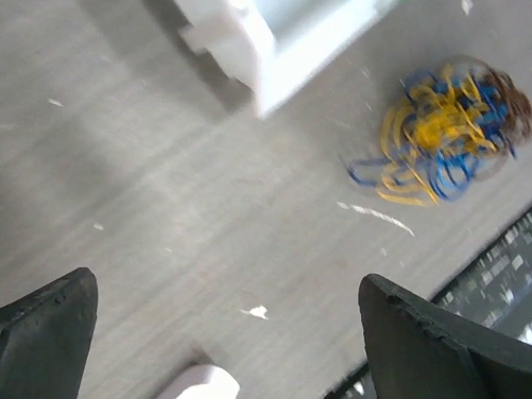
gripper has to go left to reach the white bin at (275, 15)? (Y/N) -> N
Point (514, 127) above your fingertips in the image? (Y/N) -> Y
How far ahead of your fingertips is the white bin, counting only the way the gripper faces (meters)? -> ~0.201 m
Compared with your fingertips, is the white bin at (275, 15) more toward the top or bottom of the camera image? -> top
